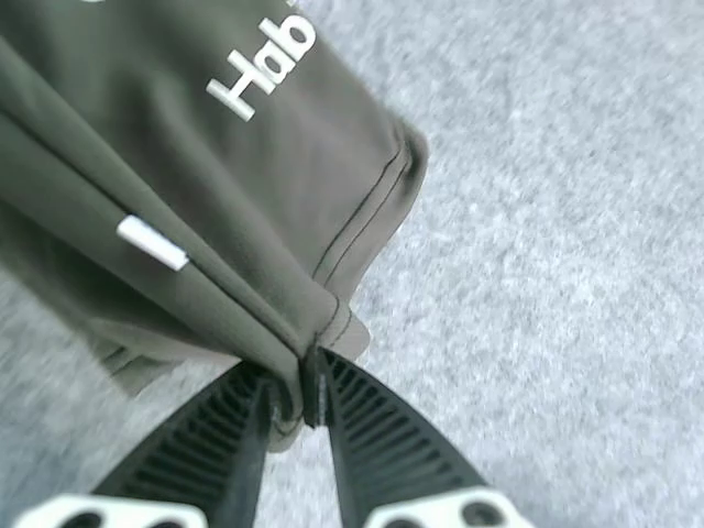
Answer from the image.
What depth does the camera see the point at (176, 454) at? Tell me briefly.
Looks like 3.4 in.
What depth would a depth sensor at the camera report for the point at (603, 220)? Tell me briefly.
Depth: 9.8 in.
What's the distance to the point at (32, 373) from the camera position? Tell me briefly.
Looks like 6.8 in.
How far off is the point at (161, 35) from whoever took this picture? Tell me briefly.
Its depth is about 5.9 in.
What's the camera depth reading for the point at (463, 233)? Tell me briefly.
That's 8.9 in.
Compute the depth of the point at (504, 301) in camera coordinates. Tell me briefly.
It's about 9.1 in away.
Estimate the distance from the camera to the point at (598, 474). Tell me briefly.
It's about 9.8 in away.
